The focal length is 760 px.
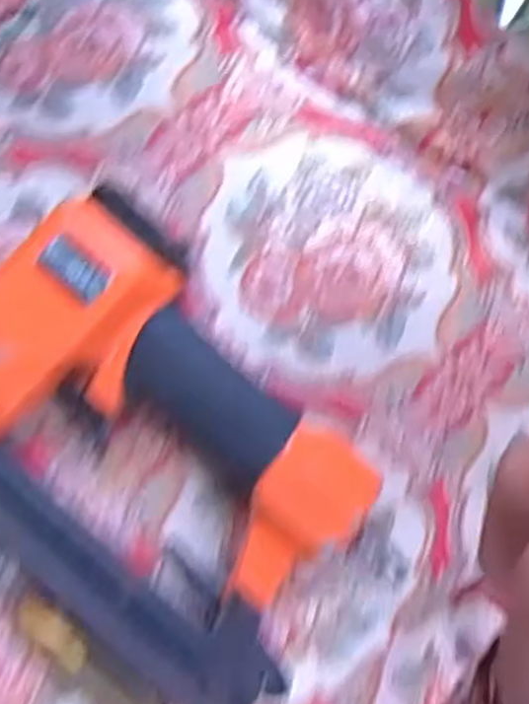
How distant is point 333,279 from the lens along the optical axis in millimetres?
387

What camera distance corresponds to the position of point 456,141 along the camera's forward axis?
1.334ft

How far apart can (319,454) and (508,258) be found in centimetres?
13.9

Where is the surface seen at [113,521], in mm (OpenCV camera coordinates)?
(-68, 75, 407)

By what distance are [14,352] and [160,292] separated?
0.208 ft

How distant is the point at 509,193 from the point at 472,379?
0.350 feet

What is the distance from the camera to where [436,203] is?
387 mm

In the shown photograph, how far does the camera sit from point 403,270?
1.254 ft

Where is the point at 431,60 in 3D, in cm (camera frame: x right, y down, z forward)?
(9.2, -16.2, 39.3)

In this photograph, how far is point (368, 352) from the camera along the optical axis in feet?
1.278

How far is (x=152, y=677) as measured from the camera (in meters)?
0.381

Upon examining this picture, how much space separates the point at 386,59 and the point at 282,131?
76mm

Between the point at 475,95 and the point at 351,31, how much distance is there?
79 millimetres

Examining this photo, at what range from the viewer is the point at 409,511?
39.9cm

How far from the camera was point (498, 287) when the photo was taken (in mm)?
381

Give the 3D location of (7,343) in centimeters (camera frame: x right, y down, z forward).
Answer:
(-10.5, -0.8, 34.7)

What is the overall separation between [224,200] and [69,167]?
0.085 m

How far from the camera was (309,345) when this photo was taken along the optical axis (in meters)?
0.394
